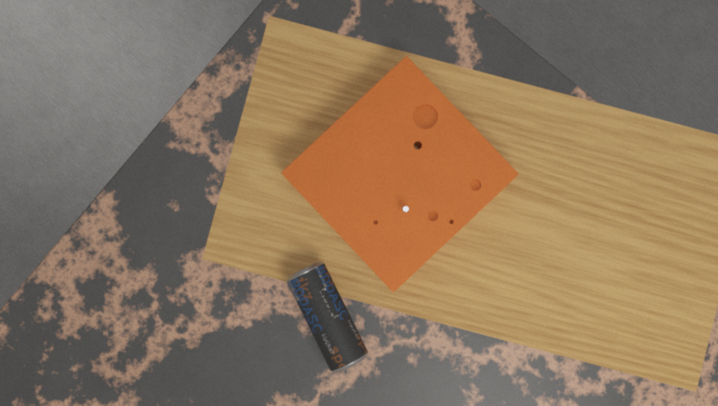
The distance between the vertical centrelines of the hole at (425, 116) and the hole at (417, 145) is 3.7cm.
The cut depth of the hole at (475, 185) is 0.6cm.
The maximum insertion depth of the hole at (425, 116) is 0.6cm.
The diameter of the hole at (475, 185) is 1.4cm.
